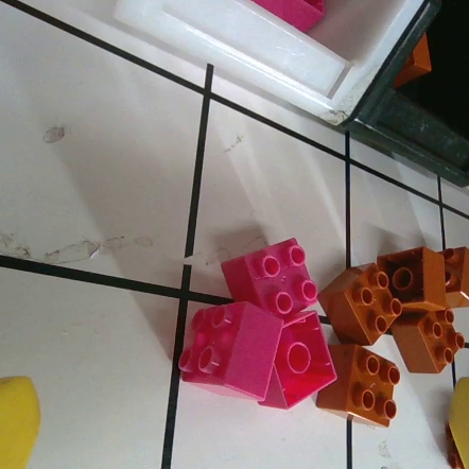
To bring the magenta-pink lego at (267, 278) to the orange brick at (360, 306), is the motion to the right or to the left in the image? Answer in JSON. -> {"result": "right"}
Would a person carrying the pink brick at (228, 359) over to the orange brick at (360, 306) have to move it toward the right or the left side of the photo? Answer in JSON. -> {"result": "right"}
Taking the magenta-pink lego at (267, 278) as the starting point, is the magenta brick at (296, 5) up or down in the frame? Answer in JSON. -> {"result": "up"}
Which side of the jaws is the magenta brick at (296, 5) on in the picture, left or right? Answer in JSON. -> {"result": "right"}
To drag the orange brick at (360, 306) across to the magenta brick at (296, 5), does it go up or down in the image? Answer in JSON. -> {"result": "up"}
